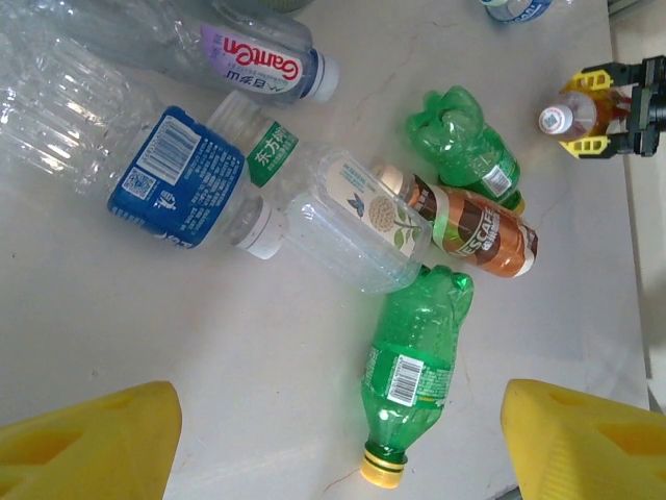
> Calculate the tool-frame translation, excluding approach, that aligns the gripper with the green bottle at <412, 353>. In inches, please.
right: 2.0, then down: 4.4
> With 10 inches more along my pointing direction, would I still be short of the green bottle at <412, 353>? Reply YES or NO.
NO
